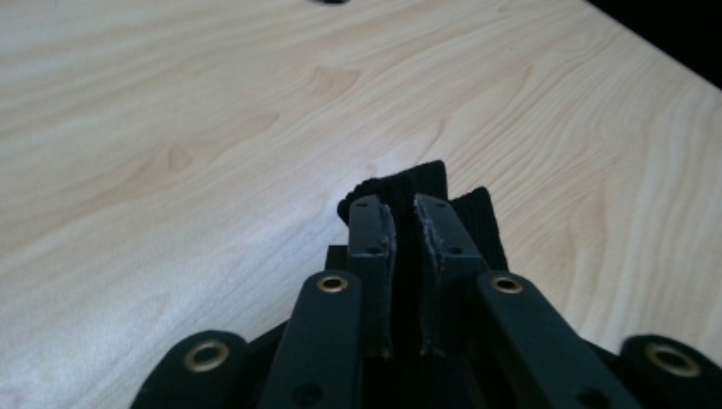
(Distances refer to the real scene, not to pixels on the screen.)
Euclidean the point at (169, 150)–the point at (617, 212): 25.9 cm
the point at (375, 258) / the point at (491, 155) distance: 17.5 cm
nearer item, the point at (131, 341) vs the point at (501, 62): the point at (131, 341)
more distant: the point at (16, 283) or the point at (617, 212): the point at (617, 212)
